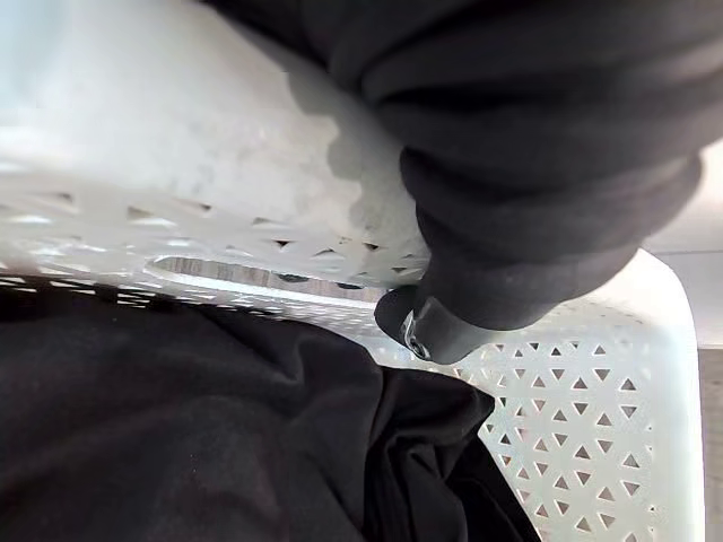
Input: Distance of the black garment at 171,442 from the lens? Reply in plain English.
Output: Approximately 120 millimetres.
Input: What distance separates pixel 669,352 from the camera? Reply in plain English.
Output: It's about 147 millimetres away.
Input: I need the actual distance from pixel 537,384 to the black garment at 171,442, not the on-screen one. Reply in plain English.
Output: It comes to 180 millimetres.
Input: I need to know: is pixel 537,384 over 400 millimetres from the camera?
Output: No.
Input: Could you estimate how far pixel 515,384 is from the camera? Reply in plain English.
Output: The camera is 202 millimetres from pixel 515,384.
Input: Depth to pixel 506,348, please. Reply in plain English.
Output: 207 millimetres or so.
